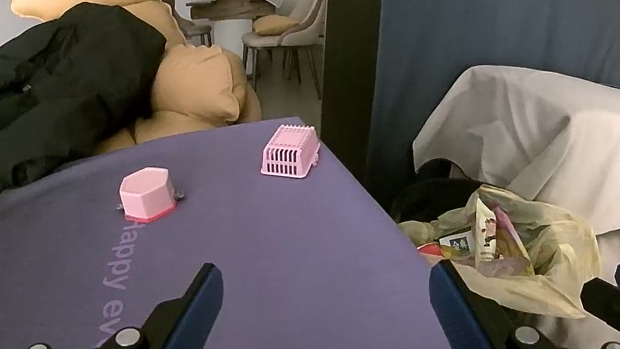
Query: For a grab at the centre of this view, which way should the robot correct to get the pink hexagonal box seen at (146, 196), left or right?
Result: left
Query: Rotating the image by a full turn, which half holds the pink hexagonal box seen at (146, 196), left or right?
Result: left
